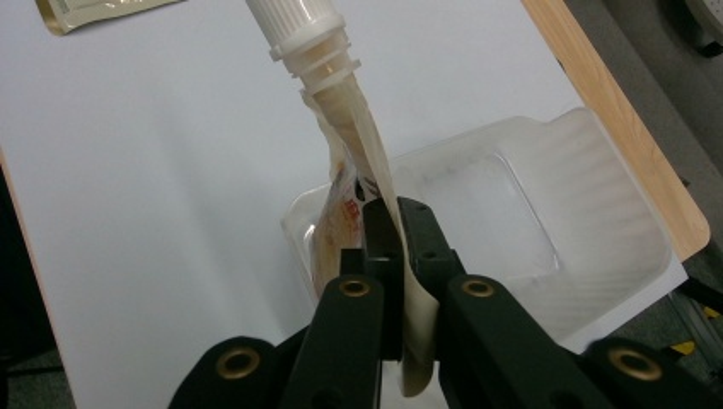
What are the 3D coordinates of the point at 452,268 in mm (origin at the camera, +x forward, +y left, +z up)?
(82, -20, -14)

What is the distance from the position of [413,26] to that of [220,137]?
0.717ft

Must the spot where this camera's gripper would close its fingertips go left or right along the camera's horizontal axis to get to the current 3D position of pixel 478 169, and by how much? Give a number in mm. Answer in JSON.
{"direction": "right", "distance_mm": 98}

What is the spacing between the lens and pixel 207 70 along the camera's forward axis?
0.306 meters

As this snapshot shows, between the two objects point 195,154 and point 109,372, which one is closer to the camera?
point 109,372

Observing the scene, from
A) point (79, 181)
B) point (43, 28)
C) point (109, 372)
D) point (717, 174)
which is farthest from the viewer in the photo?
point (717, 174)

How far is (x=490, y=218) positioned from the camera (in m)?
0.324

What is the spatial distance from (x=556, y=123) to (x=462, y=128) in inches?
3.26

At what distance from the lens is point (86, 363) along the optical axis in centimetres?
23.1

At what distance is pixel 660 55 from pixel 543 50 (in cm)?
136.9

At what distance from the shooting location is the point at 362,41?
0.348 m

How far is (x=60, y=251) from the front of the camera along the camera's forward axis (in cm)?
24.6

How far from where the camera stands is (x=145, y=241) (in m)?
0.259

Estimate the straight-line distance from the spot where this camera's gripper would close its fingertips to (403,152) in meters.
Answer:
0.223

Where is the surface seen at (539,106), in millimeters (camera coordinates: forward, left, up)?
(373, -182, 100)

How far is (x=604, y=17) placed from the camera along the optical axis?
134.2cm

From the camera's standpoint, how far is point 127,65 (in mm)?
292

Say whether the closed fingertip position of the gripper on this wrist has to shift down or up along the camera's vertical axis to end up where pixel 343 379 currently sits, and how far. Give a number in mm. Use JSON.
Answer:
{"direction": "down", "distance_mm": 16}

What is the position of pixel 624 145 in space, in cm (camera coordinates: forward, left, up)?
(40.9, -29.5, 6.6)

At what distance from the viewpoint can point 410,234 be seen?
92 mm

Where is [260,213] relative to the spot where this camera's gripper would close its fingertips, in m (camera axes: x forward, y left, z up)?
(0.170, 0.085, 0.002)

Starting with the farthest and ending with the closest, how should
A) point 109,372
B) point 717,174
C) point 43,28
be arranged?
point 717,174
point 43,28
point 109,372

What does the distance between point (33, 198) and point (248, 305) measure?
16.4 centimetres

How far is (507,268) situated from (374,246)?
10.36 inches

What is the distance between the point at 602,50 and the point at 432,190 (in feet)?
4.483

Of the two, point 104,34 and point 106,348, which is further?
point 104,34
